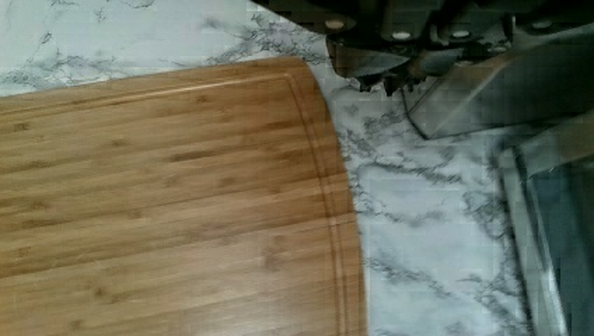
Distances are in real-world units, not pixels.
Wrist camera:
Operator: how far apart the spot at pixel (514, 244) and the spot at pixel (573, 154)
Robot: Approx. 5.0 inches
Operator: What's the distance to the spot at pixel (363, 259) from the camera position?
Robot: Approx. 15.4 inches
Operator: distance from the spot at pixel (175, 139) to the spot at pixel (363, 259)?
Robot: Approx. 7.9 inches
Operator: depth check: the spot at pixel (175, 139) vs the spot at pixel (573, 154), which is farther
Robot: The spot at pixel (175, 139)
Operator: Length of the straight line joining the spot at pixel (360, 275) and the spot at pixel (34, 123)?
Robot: Approx. 12.4 inches
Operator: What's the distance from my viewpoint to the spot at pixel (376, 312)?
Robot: Approx. 15.0 inches
